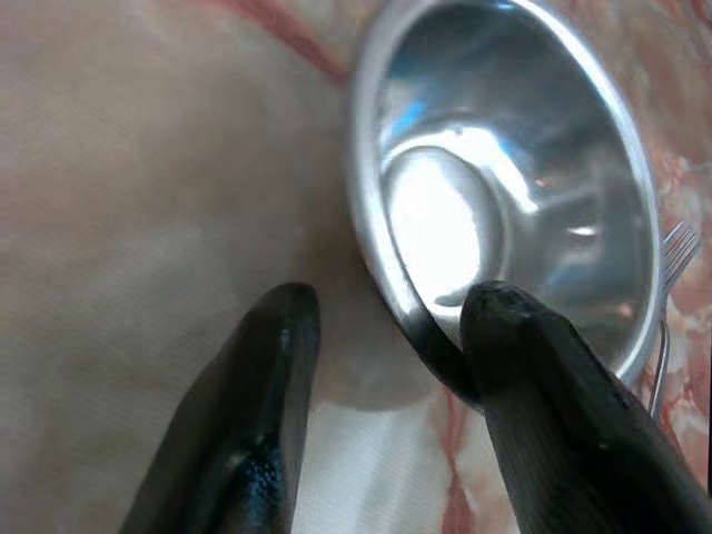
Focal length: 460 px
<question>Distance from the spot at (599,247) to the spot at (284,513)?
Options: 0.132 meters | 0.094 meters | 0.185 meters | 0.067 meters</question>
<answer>0.132 meters</answer>
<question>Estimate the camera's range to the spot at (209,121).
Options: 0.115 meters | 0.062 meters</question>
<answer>0.115 meters</answer>
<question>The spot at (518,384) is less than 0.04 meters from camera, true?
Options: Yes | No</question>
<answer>No</answer>
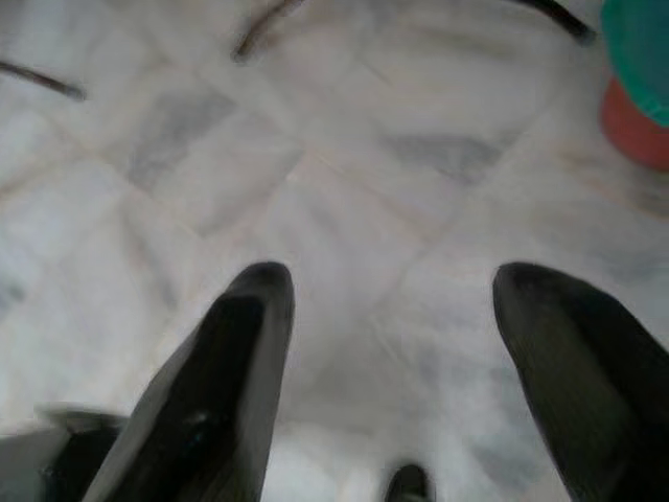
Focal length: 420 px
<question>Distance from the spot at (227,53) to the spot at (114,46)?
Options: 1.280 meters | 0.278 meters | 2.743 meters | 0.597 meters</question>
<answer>0.278 meters</answer>
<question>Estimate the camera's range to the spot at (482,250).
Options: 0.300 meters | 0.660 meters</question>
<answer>0.660 meters</answer>
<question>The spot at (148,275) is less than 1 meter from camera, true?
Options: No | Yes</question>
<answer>Yes</answer>
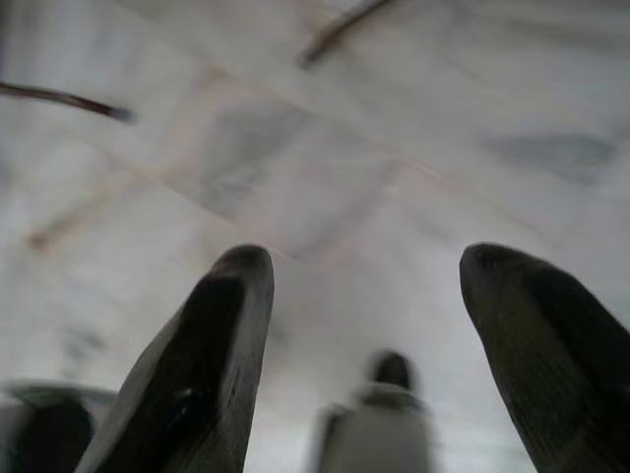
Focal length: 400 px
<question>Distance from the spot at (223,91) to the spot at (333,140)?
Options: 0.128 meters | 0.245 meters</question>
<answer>0.245 meters</answer>
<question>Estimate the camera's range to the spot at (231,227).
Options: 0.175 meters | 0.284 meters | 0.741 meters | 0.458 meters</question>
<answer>0.741 meters</answer>
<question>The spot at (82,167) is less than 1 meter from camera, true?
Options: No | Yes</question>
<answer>Yes</answer>
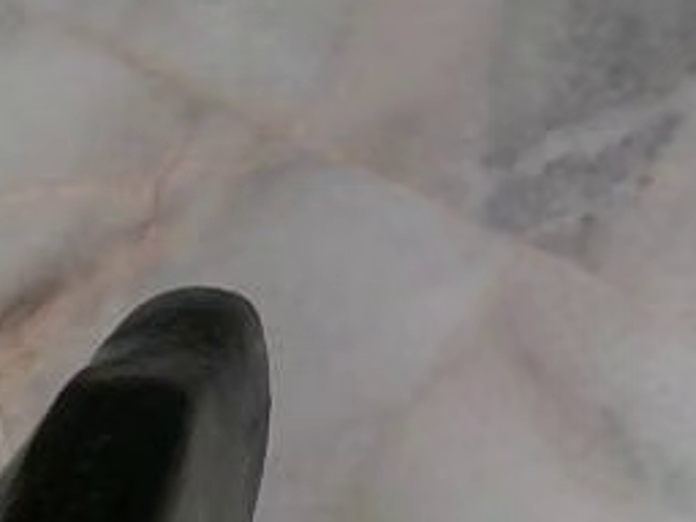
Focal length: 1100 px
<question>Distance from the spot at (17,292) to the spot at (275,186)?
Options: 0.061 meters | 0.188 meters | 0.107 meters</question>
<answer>0.188 meters</answer>
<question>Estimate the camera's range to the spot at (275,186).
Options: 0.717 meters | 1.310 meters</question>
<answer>0.717 meters</answer>
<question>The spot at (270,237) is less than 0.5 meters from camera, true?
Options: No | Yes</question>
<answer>No</answer>
